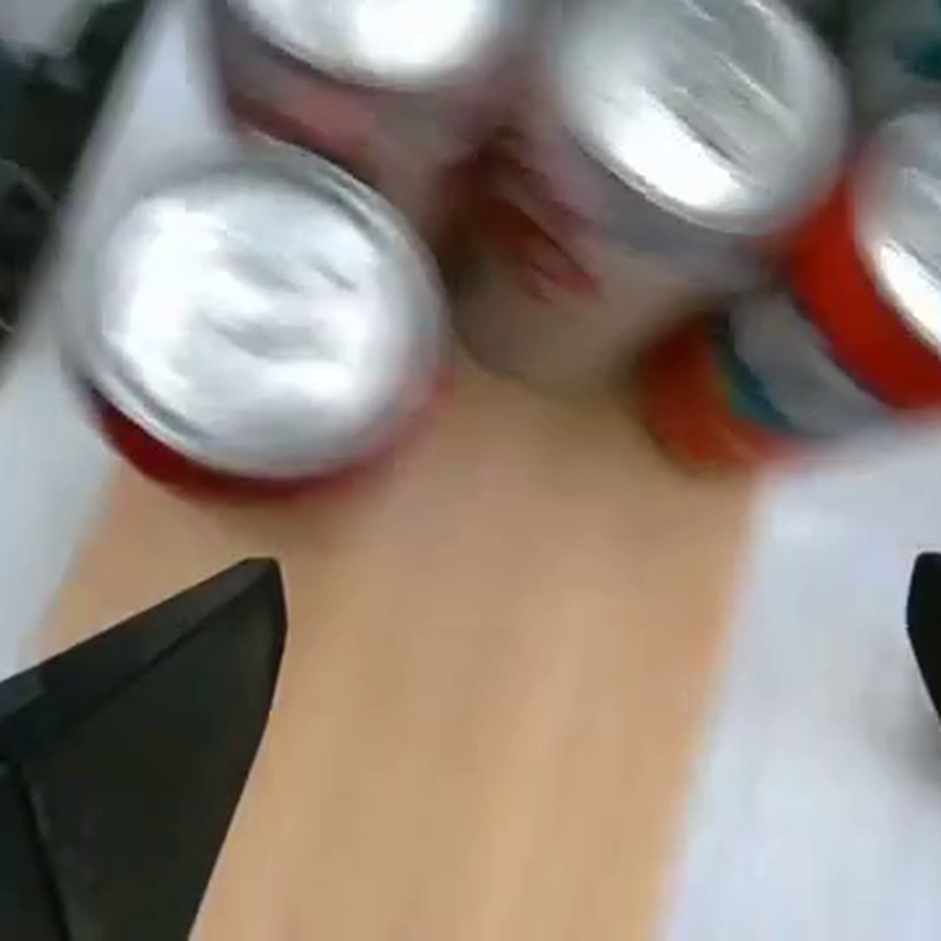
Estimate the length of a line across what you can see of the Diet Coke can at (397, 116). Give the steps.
Actual span ~ 4.9 cm
Edges: (233, 116), (497, 116)
Apparent span = 497 - 233 = 264 px
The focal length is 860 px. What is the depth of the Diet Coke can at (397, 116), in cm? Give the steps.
Distance from the camera = focal length * actual span / apparent span = 860 * 4.9 / 264 = 16.0 cm
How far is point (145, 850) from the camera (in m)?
0.074
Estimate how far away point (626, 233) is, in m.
0.163
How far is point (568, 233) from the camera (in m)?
0.171
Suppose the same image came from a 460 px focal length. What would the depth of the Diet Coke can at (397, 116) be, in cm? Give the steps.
Distance from the camera = focal length * actual span / apparent span = 460 * 4.9 / 264 = 8.5 cm
